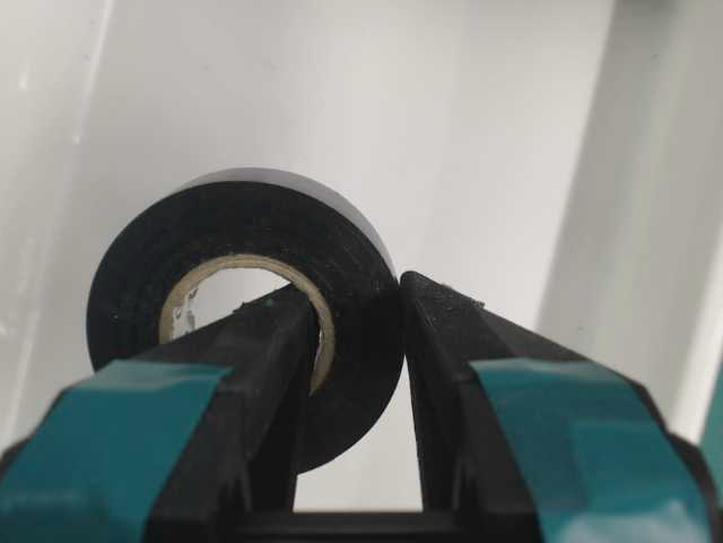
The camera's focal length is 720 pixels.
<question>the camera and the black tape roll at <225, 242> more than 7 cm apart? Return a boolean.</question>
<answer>true</answer>
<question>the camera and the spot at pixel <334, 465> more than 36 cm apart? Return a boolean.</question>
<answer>false</answer>
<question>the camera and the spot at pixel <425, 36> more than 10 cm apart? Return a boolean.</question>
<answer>true</answer>
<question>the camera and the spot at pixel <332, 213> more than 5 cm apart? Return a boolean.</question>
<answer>true</answer>
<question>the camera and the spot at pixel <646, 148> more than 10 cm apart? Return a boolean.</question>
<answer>true</answer>
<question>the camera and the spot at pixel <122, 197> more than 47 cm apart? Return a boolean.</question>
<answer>false</answer>
